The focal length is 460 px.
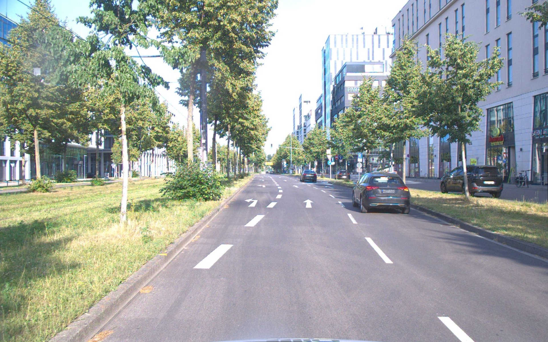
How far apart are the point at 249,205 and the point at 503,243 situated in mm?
10869

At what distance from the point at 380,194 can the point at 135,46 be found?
9779 millimetres

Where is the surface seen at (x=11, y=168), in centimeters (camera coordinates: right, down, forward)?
(-3996, -4, 6903)

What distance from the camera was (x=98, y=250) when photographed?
7618 millimetres

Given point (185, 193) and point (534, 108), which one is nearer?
point (185, 193)

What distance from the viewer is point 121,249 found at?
7.64 m

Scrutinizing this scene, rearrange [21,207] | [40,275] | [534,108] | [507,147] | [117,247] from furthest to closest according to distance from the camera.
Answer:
[507,147]
[534,108]
[21,207]
[117,247]
[40,275]

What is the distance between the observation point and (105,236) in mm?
9007

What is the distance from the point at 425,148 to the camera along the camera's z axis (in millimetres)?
62318

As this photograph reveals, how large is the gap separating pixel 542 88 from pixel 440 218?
1051 inches

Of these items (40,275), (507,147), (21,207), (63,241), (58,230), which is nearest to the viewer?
(40,275)

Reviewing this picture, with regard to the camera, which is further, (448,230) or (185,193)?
(185,193)

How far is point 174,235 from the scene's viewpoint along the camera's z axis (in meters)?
9.32

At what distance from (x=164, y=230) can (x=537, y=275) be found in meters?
6.76

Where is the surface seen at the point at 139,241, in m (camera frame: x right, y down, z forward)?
(-2.56, 1.28, 8.49)

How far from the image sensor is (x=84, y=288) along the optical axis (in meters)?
5.25

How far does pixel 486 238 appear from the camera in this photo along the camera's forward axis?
10.9 metres

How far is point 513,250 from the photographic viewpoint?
927 cm

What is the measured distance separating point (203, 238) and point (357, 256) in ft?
12.1

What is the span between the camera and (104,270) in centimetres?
606

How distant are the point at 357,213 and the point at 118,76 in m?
10.3

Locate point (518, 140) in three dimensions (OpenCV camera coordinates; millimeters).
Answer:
(20643, -2308, 39586)

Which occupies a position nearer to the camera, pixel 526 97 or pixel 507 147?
pixel 526 97
